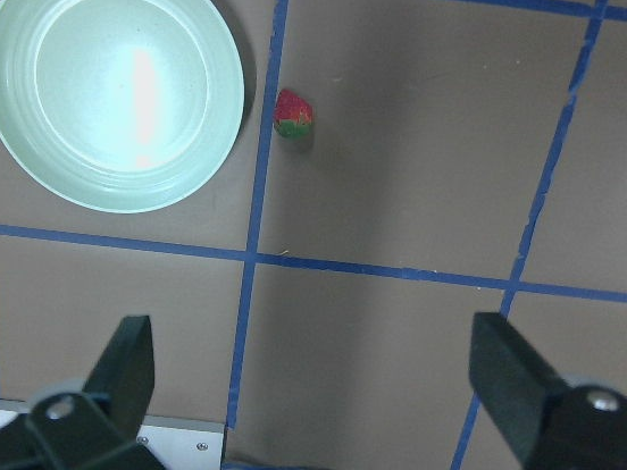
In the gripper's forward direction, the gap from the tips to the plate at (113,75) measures 27.3 cm.
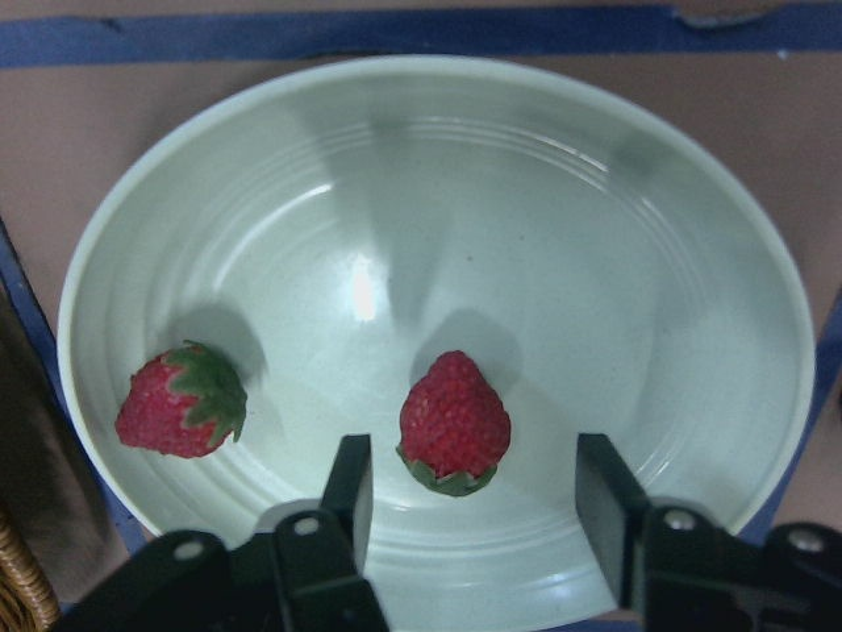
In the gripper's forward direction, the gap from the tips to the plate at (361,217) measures 0.6 cm.
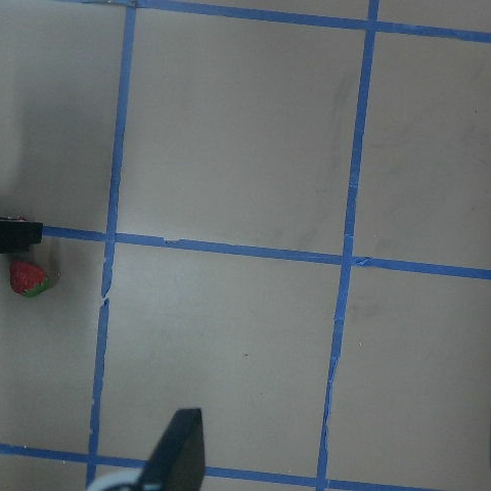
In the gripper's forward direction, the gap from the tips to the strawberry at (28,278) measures 29.8 cm.
